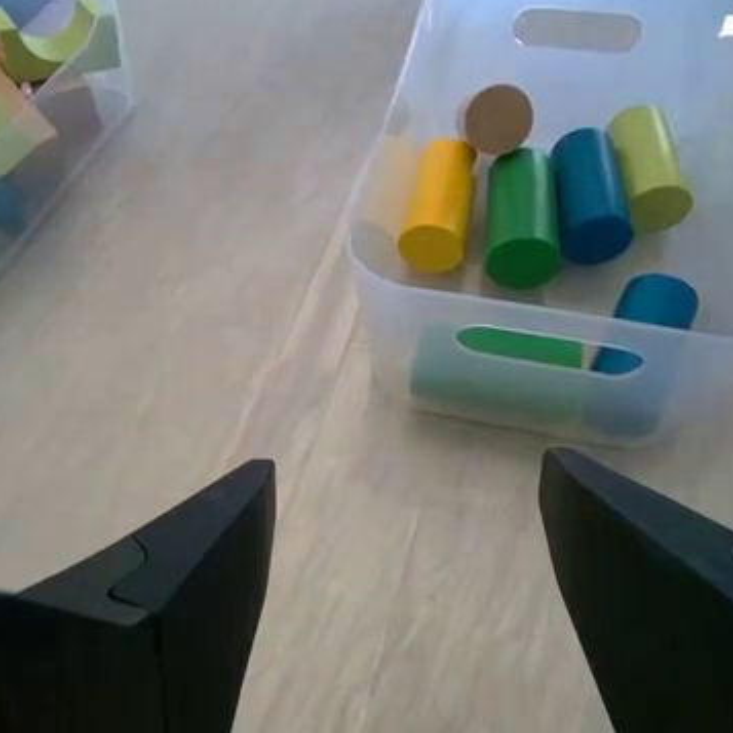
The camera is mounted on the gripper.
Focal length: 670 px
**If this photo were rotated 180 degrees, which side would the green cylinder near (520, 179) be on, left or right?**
Left.

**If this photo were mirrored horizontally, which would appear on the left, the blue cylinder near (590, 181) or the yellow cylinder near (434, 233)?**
The blue cylinder.

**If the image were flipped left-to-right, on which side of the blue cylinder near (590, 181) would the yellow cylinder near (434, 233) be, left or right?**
Right.

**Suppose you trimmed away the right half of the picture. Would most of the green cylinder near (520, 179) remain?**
No.

